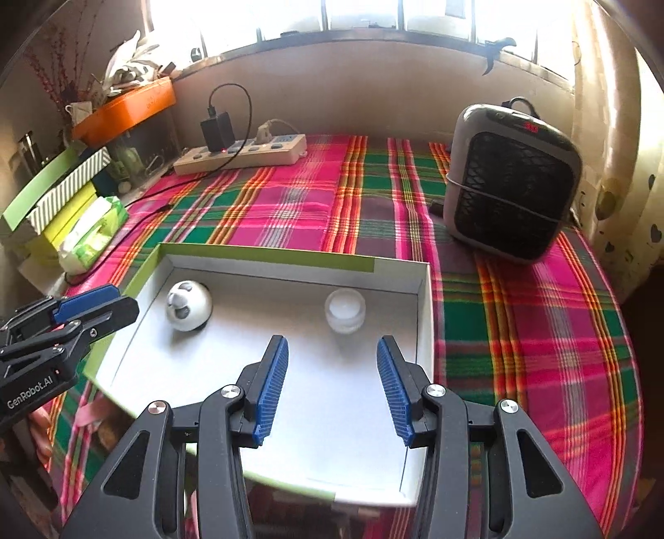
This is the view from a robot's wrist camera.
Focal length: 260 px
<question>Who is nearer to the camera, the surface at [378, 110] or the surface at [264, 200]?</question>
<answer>surface at [264, 200]</answer>
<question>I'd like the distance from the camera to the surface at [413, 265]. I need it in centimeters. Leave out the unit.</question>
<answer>16.7</answer>
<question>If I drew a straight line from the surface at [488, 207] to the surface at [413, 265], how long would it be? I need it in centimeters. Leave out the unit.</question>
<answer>9.0</answer>
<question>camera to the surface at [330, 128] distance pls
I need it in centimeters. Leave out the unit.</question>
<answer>45.0</answer>
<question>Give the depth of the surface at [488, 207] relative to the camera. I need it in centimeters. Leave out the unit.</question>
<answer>17.7</answer>
